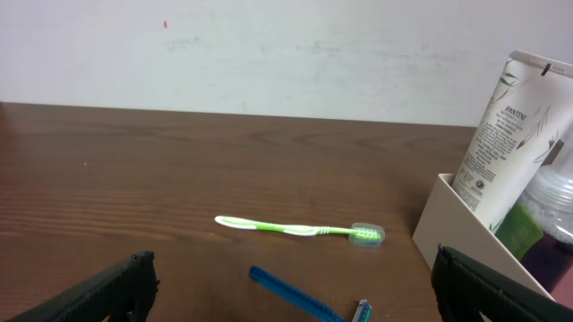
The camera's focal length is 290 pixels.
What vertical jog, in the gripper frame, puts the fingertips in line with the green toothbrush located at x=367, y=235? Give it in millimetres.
down: 138
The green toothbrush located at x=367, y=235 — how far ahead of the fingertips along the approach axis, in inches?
6.9
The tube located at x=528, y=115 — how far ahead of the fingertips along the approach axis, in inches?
5.4
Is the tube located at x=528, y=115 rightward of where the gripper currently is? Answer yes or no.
Yes.
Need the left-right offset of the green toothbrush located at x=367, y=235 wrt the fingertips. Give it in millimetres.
right: 85
